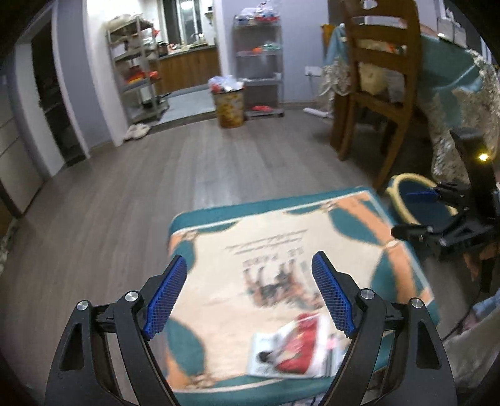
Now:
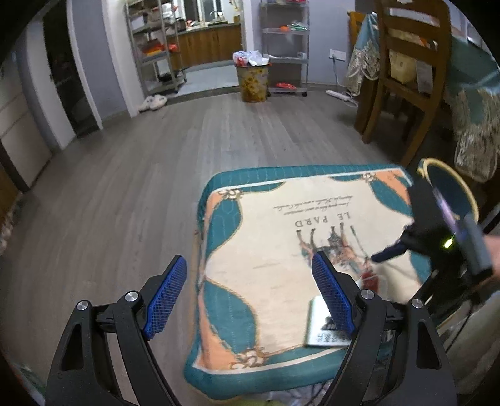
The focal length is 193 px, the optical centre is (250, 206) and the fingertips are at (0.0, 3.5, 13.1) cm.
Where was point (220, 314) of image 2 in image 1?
[175, 343]
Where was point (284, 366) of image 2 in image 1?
[230, 390]
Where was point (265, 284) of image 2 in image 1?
[213, 319]
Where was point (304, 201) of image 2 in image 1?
[255, 240]
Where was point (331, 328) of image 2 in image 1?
[270, 361]
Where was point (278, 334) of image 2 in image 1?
[224, 363]
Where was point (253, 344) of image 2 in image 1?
[202, 369]
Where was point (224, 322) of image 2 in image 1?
[179, 350]
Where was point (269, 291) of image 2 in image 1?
[216, 326]
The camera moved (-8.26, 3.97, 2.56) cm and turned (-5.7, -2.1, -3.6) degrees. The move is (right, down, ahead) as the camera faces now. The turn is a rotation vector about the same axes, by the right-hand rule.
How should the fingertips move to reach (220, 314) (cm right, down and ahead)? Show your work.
Match in image 1: (175, 343)
Lens distortion: too large to triangulate
Depth ≈ 23.6 cm
Right of the camera ≈ -4.3 cm
Down from the camera ≈ 15.2 cm
Offset = (right, down, depth) - fingertips = (-4.3, 15.2, 23.6) - (0.0, 3.5, 13.1) = (-4.3, 11.7, 10.5) cm
Is that point where the fingertips would close? no
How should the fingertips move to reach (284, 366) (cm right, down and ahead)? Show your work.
Match in image 1: (230, 390)
Lens distortion: too large to triangulate
Depth ≈ 18.2 cm
Right of the camera ≈ 4.4 cm
Down from the camera ≈ 20.7 cm
Offset = (right, down, depth) - fingertips = (4.4, 20.7, 18.2) - (0.0, 3.5, 13.1) = (4.4, 17.2, 5.1) cm
Is that point where the fingertips would close? no
